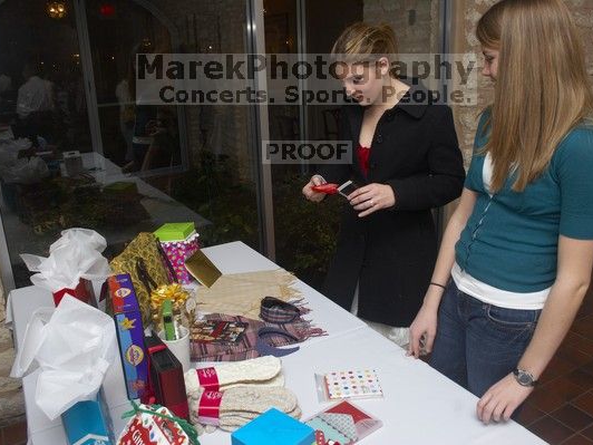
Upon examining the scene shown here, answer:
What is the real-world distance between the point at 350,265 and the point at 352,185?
32 centimetres

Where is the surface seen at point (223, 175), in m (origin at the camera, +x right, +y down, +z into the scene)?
(-0.47, -0.30, 3.47)

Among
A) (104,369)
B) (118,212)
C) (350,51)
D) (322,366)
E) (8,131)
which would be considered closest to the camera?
(104,369)

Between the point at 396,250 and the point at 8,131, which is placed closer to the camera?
the point at 396,250

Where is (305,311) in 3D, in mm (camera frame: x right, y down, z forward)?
(30, 282, 1682)

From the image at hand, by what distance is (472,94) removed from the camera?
142 inches

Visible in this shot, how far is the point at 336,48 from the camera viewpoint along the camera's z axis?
71.5 inches

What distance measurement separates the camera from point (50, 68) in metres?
2.69

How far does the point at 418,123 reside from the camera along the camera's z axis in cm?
185

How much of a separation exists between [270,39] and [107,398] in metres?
3.17

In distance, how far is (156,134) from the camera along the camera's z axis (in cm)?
321

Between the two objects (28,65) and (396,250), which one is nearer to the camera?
(396,250)

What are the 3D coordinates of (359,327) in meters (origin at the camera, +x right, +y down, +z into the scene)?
(0.19, 0.31, 1.57)

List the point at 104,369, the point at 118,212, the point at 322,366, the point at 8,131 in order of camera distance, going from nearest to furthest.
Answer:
the point at 104,369
the point at 322,366
the point at 8,131
the point at 118,212

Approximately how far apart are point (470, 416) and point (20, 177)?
7.91 feet

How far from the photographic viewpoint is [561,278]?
115cm

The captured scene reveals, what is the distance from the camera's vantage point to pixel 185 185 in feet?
11.1

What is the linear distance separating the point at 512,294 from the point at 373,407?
43 centimetres

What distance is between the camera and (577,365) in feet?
9.54

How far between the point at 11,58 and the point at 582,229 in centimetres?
255

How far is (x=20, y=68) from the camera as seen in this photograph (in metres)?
2.58

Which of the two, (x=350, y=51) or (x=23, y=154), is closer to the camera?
(x=350, y=51)

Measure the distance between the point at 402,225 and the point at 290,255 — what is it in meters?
2.03
